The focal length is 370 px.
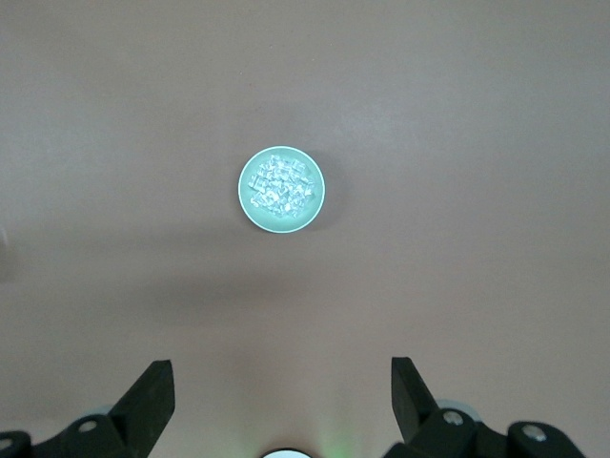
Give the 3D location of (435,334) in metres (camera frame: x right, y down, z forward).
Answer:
(0.233, 0.189, 0.669)

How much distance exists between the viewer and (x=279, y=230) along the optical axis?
23.42 inches

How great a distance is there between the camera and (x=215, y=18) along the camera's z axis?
22.91 inches

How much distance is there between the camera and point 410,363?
5.49 inches

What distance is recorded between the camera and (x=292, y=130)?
0.610 metres

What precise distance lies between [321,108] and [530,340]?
1.835 ft

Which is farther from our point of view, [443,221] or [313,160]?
[443,221]

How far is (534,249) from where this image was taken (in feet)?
2.101

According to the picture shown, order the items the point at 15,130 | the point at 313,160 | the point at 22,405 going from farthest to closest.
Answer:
the point at 22,405, the point at 15,130, the point at 313,160

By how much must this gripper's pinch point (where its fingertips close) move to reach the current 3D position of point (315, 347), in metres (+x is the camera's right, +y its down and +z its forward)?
(0.025, 0.155, 0.511)

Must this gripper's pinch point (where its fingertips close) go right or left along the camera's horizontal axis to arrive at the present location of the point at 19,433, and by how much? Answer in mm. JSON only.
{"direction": "left", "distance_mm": 68}

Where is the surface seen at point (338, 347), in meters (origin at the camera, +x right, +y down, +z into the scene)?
(0.058, 0.214, 0.674)

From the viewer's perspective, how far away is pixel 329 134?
61.0 centimetres

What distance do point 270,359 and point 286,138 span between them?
39.6 cm

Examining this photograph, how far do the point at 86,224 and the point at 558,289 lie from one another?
2.761ft

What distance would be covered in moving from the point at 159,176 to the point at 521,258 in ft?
2.110

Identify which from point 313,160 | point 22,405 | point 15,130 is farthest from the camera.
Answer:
point 22,405

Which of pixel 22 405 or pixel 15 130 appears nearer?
pixel 15 130

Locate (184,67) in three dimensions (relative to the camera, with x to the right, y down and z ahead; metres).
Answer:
(-0.199, -0.265, 0.595)

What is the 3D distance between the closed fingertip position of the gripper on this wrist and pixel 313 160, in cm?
44.5

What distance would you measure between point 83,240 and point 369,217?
502 millimetres

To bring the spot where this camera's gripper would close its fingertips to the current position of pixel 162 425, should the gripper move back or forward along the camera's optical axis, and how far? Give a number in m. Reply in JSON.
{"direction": "back", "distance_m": 0.029}

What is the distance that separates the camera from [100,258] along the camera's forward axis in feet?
2.129

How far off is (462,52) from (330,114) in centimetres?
23.3

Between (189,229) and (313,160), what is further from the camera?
(189,229)

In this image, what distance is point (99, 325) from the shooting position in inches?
26.39

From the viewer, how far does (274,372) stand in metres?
0.684
